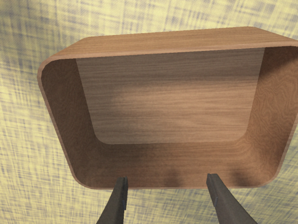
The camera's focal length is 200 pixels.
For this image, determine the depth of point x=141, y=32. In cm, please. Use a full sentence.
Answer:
The range from the camera to point x=141, y=32 is 21.0 centimetres.
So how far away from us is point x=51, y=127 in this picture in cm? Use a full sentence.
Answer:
Measured from the camera, point x=51, y=127 is 28.0 centimetres away.
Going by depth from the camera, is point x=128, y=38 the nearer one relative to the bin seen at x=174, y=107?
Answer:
yes
